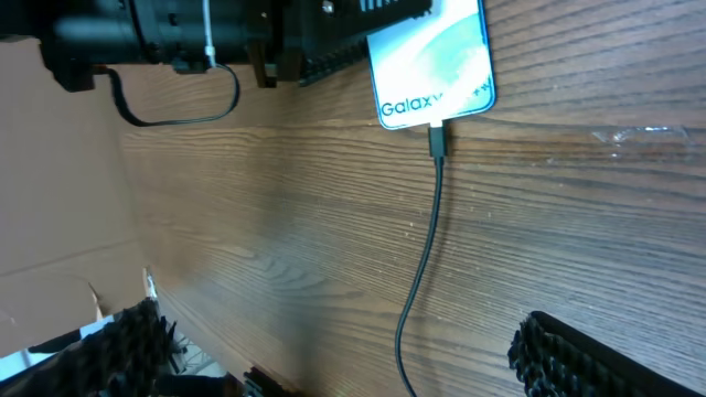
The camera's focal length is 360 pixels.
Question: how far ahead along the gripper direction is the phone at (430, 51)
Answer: 18.1 centimetres

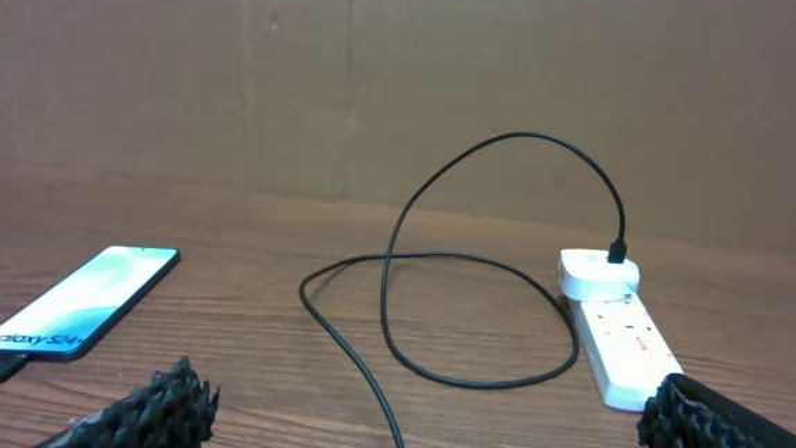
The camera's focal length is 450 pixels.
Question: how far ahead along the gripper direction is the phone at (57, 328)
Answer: 21.2 centimetres

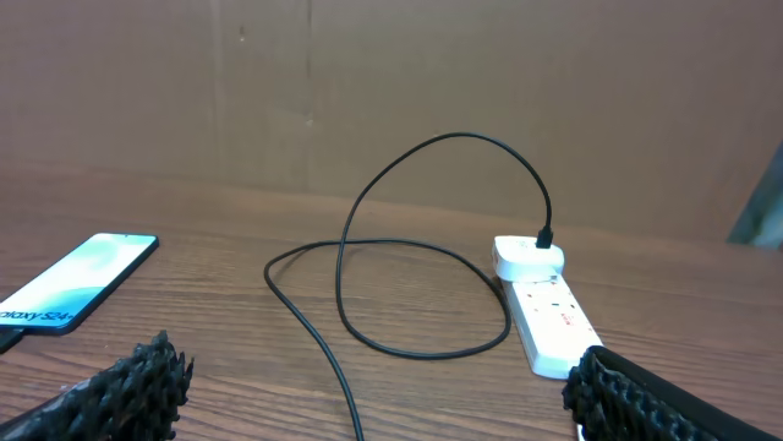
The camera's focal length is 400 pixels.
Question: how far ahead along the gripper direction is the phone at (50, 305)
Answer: 21.2 centimetres

